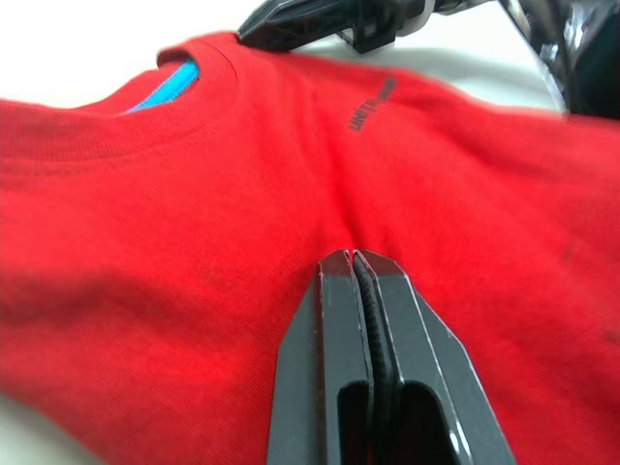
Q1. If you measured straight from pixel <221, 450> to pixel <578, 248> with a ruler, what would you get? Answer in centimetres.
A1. The vector from pixel <221, 450> to pixel <578, 248> has a length of 10.4 cm.

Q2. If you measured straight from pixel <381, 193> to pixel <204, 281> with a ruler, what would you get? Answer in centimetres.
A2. The vector from pixel <381, 193> to pixel <204, 281> has a length of 5.7 cm.

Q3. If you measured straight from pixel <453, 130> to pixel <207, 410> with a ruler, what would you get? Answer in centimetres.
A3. The vector from pixel <453, 130> to pixel <207, 410> has a length of 12.6 cm.

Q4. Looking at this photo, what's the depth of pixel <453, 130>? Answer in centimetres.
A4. Along the camera's viewing axis, pixel <453, 130> is 14.3 cm out.

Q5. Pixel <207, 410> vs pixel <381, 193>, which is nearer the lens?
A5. Measured from the camera, the closer of pixel <207, 410> and pixel <381, 193> is pixel <207, 410>.

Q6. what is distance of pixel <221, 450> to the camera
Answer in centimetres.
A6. In camera coordinates, pixel <221, 450> has a depth of 6.9 cm.

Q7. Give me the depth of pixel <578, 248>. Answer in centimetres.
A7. Seen from the camera, pixel <578, 248> lies at a depth of 10.4 cm.

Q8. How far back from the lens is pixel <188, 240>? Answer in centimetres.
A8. As far as I can tell, pixel <188, 240> is 9.2 cm from the camera.

